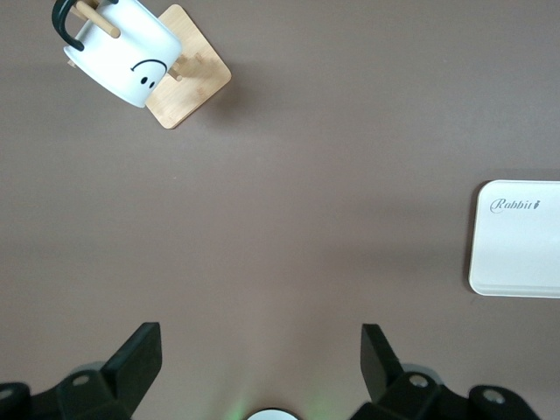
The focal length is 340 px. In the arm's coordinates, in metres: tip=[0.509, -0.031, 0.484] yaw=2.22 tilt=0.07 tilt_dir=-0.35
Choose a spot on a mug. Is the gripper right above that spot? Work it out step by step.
Mug: pixel (129, 65)
Going straight down, the gripper lands at: (293, 213)
Error right in the image ≈ -0.156 m
Error up in the image ≈ 0.193 m
Image right, in the arm's axes = (cos(yaw), sin(yaw)) = (cos(2.22), sin(2.22)) = (-0.605, 0.797)
Image up, in the arm's axes = (-sin(yaw), cos(yaw)) = (-0.797, -0.605)
Move = error right × image right + error up × image up = -0.156 × (-0.605, 0.797) + 0.193 × (-0.797, -0.605) = (-0.059, -0.241) m
New position = tip + move = (0.509, -0.031) + (-0.059, -0.241) = (0.450, -0.272) m
Distance to move = √((-0.059)² + (-0.241)²) = 0.248 m
Lined up (within 0.02 m)? 0.248 ≥ 0.02, so no
